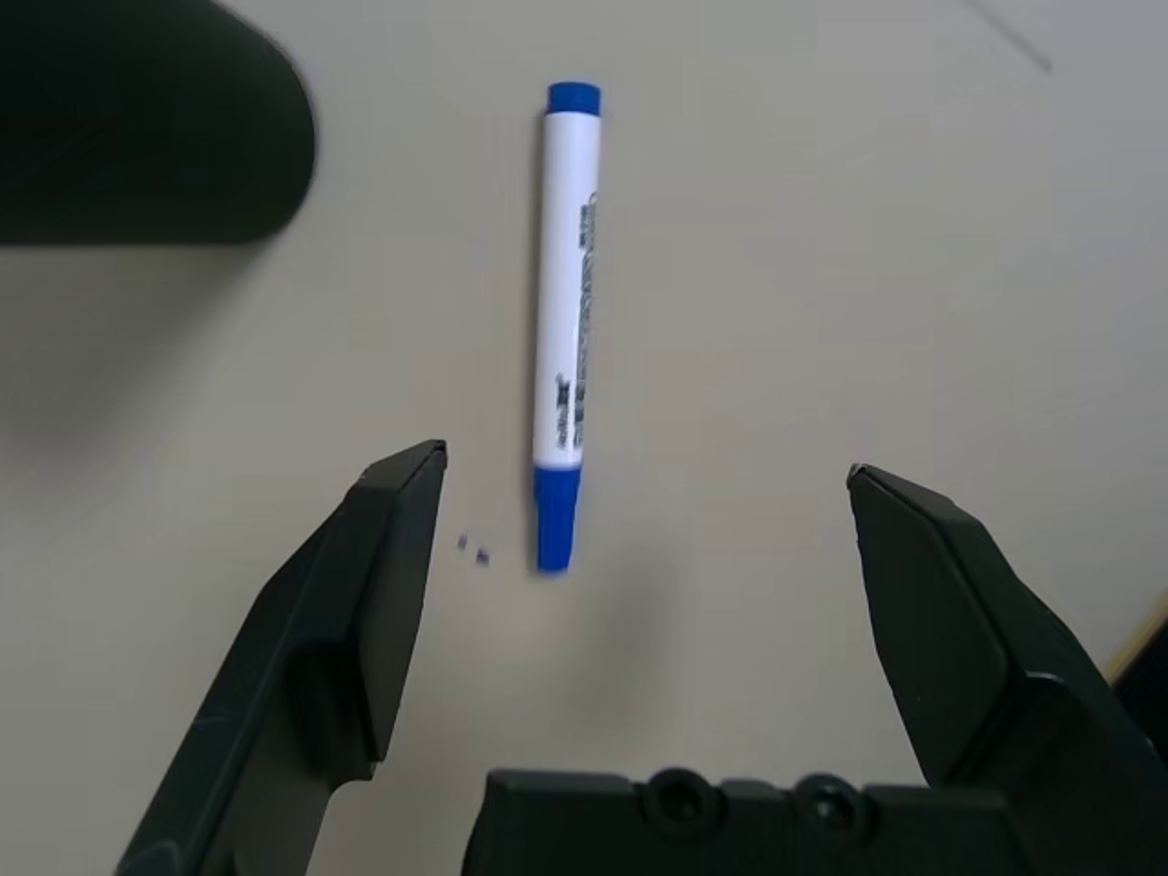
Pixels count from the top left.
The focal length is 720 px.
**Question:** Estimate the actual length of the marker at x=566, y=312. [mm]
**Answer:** 134 millimeters

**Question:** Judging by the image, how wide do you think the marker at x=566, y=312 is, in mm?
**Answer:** 14 millimeters

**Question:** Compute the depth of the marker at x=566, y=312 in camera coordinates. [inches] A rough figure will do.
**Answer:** 8 inches

